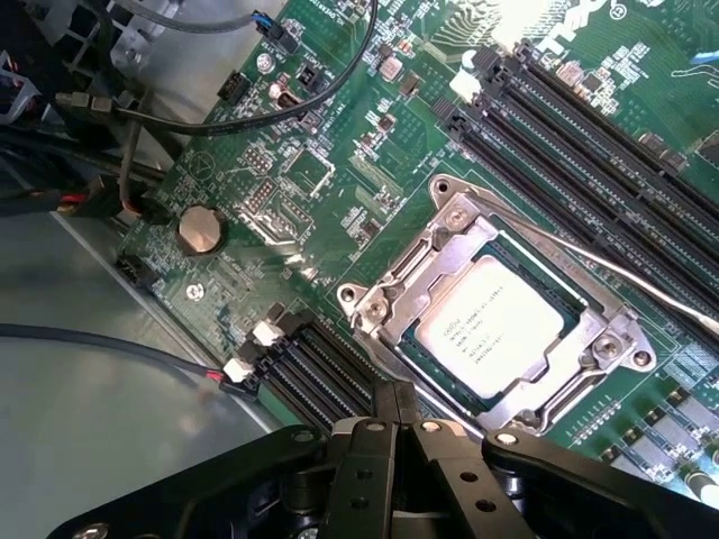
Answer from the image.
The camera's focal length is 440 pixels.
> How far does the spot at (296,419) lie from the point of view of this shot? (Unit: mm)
190 millimeters
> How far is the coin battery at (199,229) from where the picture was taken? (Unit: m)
0.19 meters
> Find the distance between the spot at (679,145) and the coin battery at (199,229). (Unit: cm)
18 centimeters
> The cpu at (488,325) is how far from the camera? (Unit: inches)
6 inches
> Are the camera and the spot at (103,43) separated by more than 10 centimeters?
yes
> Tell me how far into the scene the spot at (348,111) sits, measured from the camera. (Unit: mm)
175 millimeters
